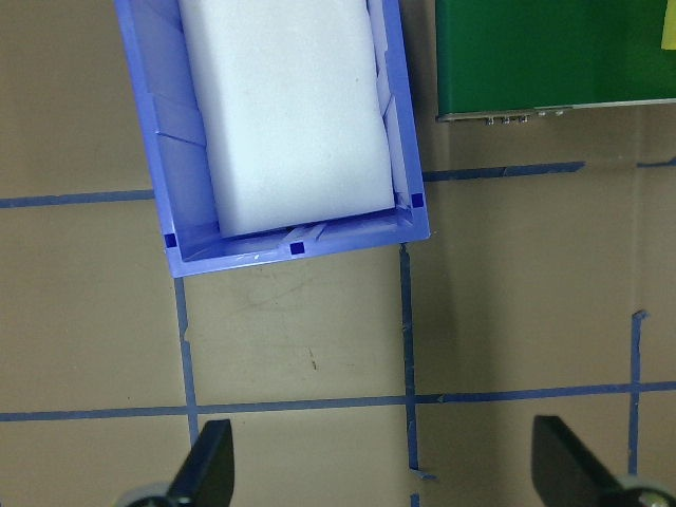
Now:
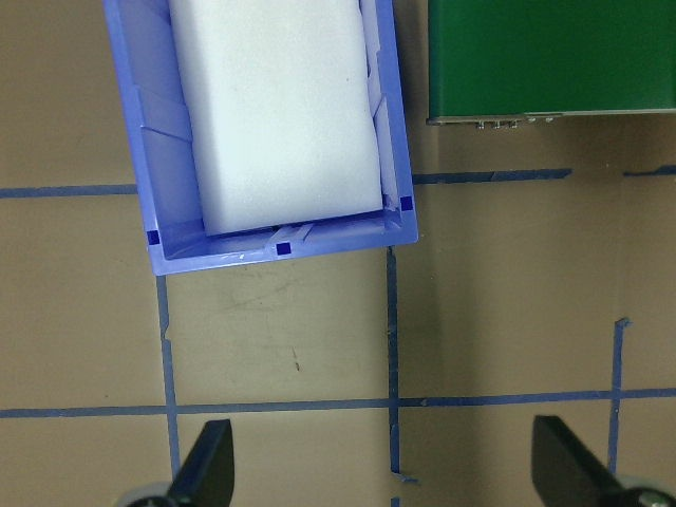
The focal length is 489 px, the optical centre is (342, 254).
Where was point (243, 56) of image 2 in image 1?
[254, 61]
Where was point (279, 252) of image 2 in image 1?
[293, 252]
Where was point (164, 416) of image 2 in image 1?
[185, 417]
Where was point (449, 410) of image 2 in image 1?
[466, 406]
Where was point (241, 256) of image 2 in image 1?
[256, 256]
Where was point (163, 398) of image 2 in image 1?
[183, 399]
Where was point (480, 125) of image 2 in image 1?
[489, 120]
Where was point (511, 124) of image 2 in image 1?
[521, 118]
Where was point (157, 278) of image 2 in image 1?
[175, 280]
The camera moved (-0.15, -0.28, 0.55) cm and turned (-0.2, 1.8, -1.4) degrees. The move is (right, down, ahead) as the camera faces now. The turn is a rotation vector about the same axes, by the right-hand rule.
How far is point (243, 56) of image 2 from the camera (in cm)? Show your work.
In image 1: (254, 61)
Lens distortion: small
With the camera's turn undone = (254, 61) rotated by (0.2, -1.8, 1.4) degrees = (243, 56)
Parallax in x = 243 − 243 = 0 px, too small to triangulate
Estimated depth ≈ 44.8 cm
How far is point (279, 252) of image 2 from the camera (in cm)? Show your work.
In image 1: (293, 252)
Lens distortion: small
With the camera's turn undone = (293, 252) rotated by (0.2, -1.8, 1.4) degrees = (278, 249)
Parallax in y = 249 − 252 = -3 px, too small to triangulate
Estimated depth ≈ 36.0 cm
